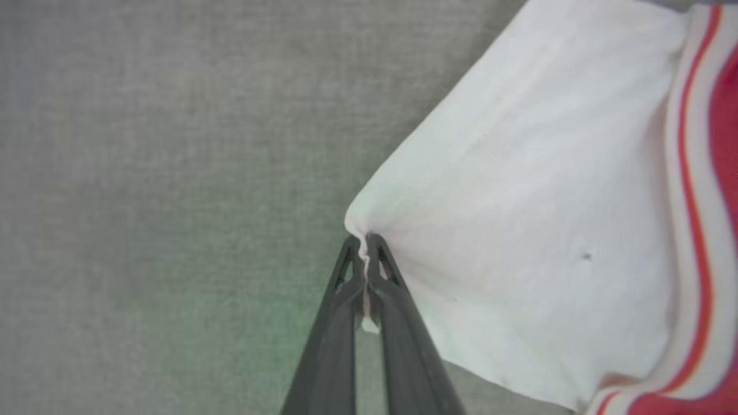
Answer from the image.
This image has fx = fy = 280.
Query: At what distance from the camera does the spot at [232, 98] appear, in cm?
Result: Around 10.4 centimeters.
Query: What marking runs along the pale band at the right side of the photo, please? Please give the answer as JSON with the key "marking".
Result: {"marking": "a red stripe"}
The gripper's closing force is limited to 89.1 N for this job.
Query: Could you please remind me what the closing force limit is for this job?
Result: The closing force limit is 89.1 N.
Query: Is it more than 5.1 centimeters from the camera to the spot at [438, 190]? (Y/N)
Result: Y
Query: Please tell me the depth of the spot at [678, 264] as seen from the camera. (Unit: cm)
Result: The spot at [678, 264] sits about 9.8 centimeters away.
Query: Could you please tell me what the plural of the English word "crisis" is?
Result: The plural of "crisis" is "crises".
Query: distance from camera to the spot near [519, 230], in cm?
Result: 9.8 centimeters.
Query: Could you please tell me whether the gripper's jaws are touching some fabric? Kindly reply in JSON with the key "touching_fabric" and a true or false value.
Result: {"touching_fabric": true}
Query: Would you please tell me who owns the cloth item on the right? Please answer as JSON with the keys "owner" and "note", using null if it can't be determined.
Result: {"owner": null, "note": "The photo can't show who owns it."}
